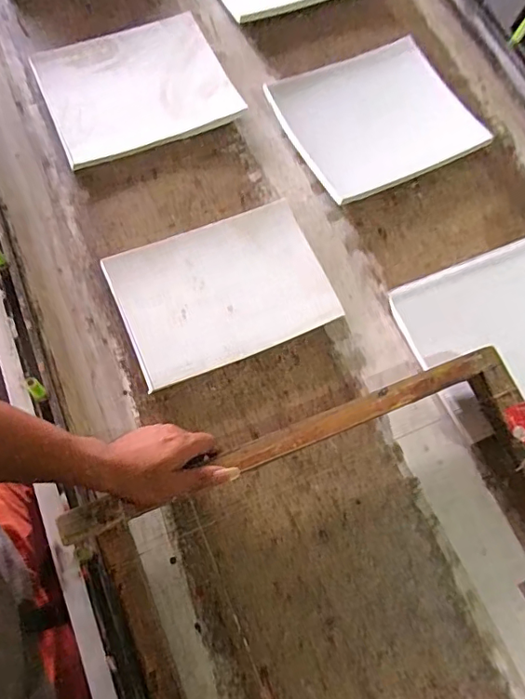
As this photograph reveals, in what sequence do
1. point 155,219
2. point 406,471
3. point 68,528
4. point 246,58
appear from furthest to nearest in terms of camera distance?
point 246,58
point 155,219
point 406,471
point 68,528

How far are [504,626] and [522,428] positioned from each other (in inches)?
8.80

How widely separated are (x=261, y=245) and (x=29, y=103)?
1.388 feet

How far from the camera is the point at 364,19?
0.906 meters

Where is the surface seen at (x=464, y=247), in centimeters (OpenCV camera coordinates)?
(28.0, -14.2, 76.8)

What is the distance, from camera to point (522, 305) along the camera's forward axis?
71.9 cm

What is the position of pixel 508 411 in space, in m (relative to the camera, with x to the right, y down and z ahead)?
(0.281, 0.073, 0.628)

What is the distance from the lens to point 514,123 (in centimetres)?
85.1

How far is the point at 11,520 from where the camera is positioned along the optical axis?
63.2 cm

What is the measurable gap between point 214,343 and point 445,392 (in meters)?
0.293

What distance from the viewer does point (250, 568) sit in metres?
0.583

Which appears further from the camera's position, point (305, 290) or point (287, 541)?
point (305, 290)

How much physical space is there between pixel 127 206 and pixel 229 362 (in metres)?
0.278

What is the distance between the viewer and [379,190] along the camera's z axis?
2.557ft

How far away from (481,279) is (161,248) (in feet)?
1.404

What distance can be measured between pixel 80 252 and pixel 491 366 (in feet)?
1.781

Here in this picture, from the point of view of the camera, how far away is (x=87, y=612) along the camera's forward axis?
0.547 m

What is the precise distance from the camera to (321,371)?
68.6 centimetres

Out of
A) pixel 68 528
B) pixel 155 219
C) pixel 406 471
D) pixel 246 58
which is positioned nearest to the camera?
pixel 68 528

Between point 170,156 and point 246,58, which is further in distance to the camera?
point 246,58

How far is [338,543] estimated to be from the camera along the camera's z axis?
1.990 ft

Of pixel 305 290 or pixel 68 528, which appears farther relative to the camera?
pixel 305 290

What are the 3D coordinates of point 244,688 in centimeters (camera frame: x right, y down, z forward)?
(-2.1, 35.8, 53.6)
